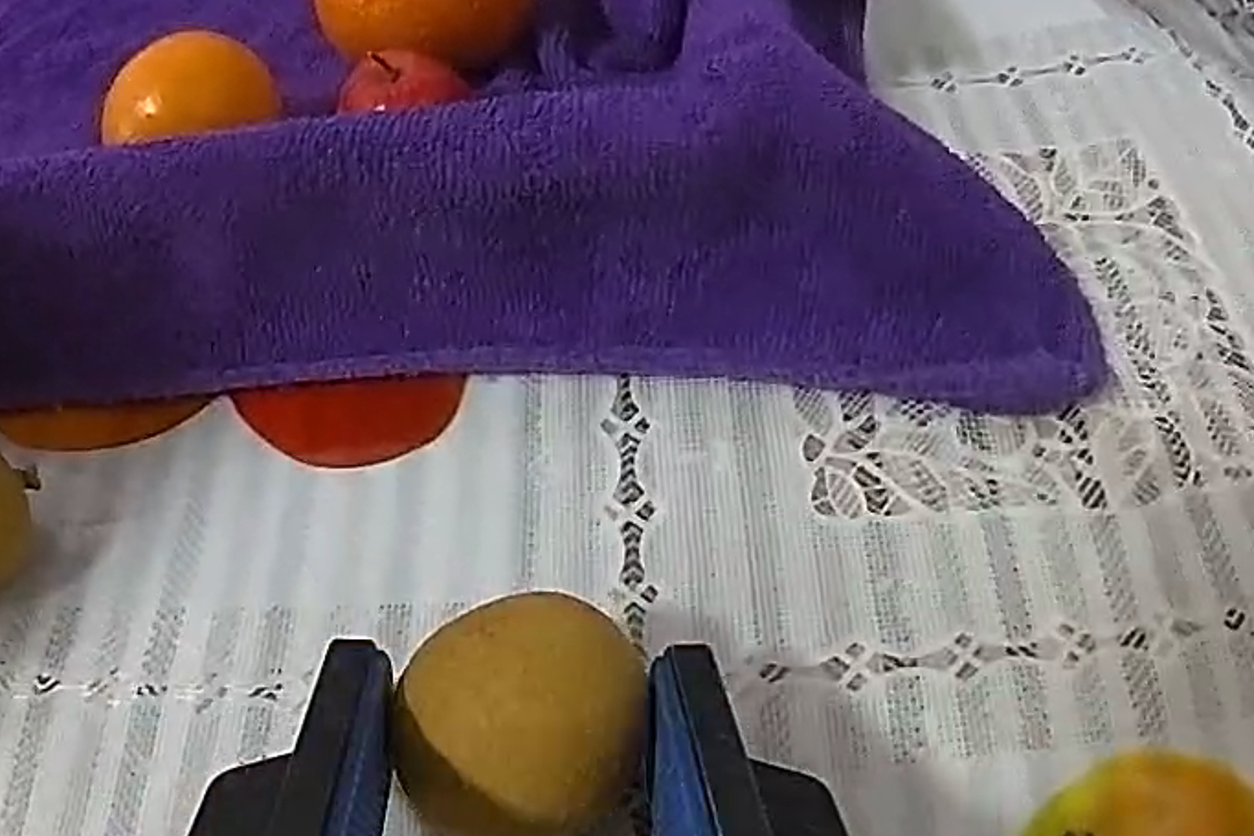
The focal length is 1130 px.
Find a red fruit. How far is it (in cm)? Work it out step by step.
Position in the image: (390, 81)
Edges: (344, 82), (459, 75)
Span in pixels = √((459 - 344)² + (82 - 75)²) = 115 px
Real span ≈ 1.9 cm
Depth = focal length × real span / span in pixels = 1130 × 1.9 / 115 = 18.7 cm
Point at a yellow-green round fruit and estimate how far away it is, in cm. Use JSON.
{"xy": [522, 711], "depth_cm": 10.2}
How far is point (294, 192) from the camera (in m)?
0.150
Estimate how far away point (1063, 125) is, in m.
0.190
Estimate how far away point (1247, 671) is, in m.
0.118
